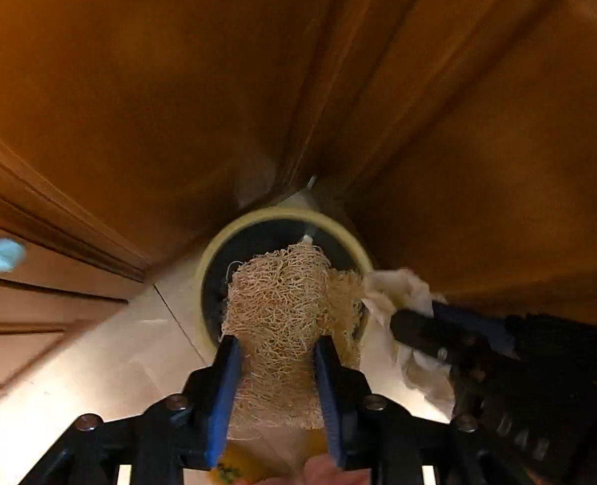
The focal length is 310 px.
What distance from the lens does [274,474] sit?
1.746 ft

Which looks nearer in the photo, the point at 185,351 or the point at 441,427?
the point at 441,427

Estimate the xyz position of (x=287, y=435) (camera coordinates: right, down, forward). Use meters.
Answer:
(-0.019, 0.423, 0.580)

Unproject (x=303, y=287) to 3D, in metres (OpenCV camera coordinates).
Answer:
(0.002, 0.020, 0.140)

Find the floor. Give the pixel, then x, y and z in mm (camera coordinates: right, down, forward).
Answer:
[77,386], at (-498, 319, 505)

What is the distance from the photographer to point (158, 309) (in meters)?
0.59

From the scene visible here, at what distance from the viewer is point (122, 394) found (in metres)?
0.53

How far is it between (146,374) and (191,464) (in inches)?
24.27

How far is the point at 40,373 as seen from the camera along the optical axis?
0.49m

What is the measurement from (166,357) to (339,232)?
0.45 meters

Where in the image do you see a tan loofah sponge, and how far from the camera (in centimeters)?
[283, 306], 13.5 centimeters

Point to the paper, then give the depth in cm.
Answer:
(398, 292), 17.7 cm

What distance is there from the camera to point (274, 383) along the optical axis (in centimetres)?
11.7

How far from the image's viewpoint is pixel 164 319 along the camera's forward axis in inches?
23.21

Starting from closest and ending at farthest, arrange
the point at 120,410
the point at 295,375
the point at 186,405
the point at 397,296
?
the point at 186,405, the point at 295,375, the point at 397,296, the point at 120,410

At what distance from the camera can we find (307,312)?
13.3cm

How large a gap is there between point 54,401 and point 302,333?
749 millimetres

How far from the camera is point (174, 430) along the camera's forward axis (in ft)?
0.20

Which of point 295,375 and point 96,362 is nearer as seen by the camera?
point 295,375

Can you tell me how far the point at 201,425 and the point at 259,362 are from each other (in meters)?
0.05
